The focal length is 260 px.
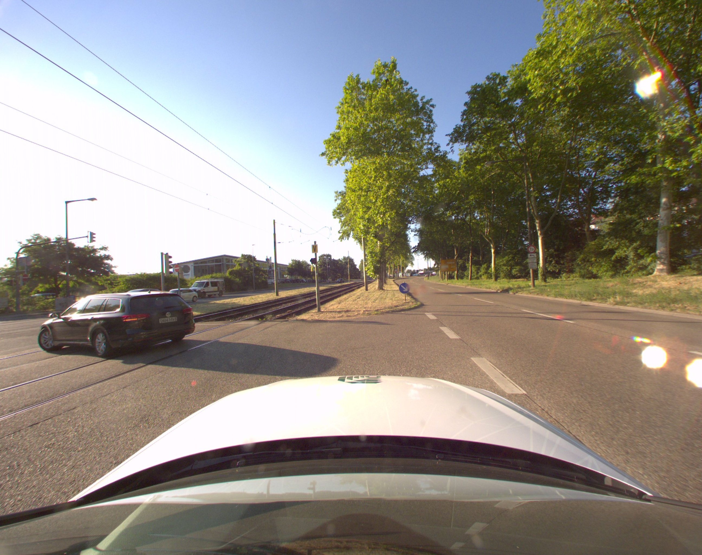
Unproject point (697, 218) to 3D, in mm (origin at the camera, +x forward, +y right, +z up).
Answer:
(17710, 23033, 3840)

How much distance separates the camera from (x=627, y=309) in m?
10.0

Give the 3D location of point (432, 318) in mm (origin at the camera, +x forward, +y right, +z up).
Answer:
(9344, 2723, -1477)

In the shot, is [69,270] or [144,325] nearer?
[144,325]

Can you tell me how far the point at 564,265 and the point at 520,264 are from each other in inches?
218

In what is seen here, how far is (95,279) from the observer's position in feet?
96.0

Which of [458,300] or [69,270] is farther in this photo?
[69,270]

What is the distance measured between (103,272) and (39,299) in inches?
205

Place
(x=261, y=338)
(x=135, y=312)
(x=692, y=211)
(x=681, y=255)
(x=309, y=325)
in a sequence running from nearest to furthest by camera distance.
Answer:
(x=135, y=312), (x=261, y=338), (x=309, y=325), (x=692, y=211), (x=681, y=255)

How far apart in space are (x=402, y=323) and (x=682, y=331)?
21.5 feet

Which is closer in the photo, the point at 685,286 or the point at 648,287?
the point at 685,286

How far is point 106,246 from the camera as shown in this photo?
93.5 feet

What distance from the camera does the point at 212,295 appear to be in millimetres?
41168

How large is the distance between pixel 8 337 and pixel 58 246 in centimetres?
2125

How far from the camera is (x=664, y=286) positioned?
12.0m

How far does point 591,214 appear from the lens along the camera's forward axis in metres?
29.4

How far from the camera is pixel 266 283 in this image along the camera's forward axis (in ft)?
214

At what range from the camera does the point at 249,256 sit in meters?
60.3

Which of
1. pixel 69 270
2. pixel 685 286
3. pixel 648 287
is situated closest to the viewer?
pixel 685 286

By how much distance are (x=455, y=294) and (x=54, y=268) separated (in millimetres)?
35613

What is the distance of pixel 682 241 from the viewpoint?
56.4 feet

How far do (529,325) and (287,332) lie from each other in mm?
7014

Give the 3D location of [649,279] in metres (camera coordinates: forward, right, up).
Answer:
(13.37, 14.95, -0.16)
